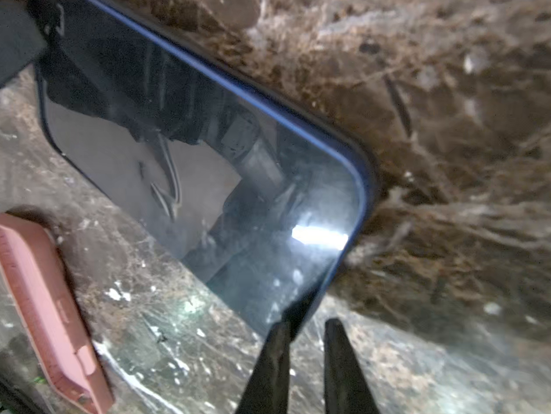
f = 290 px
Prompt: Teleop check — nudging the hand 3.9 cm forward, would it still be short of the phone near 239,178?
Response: no

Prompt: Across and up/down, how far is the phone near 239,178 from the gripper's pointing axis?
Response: 1.9 cm to the left / 4.5 cm up

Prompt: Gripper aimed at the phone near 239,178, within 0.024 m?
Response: no

